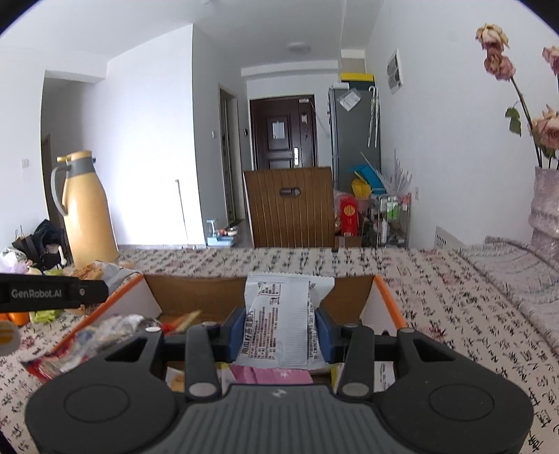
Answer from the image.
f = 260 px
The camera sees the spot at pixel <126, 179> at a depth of 2.70m.
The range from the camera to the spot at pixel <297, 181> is 1.12m.
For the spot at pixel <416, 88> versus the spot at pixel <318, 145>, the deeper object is the spot at pixel <318, 145>.
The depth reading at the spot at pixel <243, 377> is 0.19m.
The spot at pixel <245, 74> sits 3.73m from the camera.
